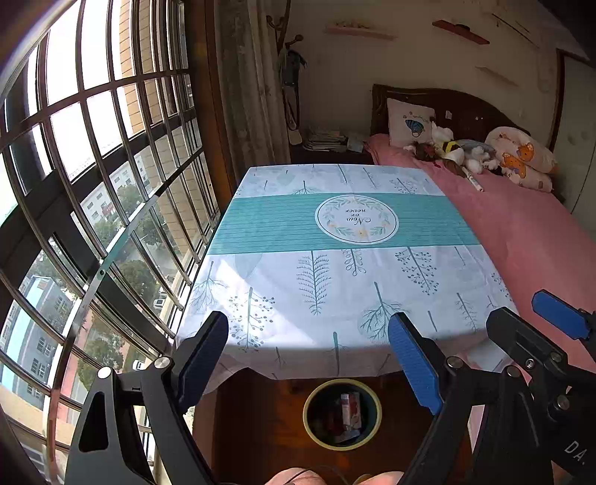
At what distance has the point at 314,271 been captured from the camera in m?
0.451

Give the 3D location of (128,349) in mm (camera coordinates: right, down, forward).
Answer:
(-536, 294, 487)

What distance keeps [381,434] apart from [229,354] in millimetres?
748

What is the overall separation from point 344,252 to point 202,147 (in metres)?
0.897

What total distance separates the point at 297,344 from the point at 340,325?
79mm

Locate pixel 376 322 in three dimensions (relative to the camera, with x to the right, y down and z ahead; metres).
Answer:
(0.118, 0.120, 0.364)

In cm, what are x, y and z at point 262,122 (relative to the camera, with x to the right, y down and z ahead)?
(-24.4, -70.6, 110.2)

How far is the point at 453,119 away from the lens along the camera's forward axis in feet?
4.404

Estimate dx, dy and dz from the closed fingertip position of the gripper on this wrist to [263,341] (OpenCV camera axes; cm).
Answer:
(-6.9, 11.1, 21.8)

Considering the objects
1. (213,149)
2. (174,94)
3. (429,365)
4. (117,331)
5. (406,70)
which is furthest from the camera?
(406,70)

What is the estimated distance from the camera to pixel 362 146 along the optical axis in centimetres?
141.0

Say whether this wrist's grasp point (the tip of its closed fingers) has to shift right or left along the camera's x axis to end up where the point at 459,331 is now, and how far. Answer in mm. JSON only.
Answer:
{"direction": "right", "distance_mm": 277}

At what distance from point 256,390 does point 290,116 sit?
1530 millimetres

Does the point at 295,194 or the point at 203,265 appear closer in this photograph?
the point at 203,265

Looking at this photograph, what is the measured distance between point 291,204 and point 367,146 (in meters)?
1.104

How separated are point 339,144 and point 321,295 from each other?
1309 millimetres

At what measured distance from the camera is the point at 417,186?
700mm

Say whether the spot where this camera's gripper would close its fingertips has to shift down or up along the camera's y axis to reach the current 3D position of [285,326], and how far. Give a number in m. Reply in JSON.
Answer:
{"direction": "down", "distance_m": 0.089}

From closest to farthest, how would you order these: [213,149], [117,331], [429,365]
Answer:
[429,365] → [117,331] → [213,149]

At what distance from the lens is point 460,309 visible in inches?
14.34

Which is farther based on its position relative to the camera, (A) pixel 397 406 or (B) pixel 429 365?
(A) pixel 397 406

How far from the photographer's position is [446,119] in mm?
1356

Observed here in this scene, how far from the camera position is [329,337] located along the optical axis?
13.78 inches

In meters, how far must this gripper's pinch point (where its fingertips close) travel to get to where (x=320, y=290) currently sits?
0.291

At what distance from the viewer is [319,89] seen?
139.2cm

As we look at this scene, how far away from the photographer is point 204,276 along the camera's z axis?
454mm

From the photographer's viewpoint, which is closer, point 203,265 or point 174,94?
point 203,265
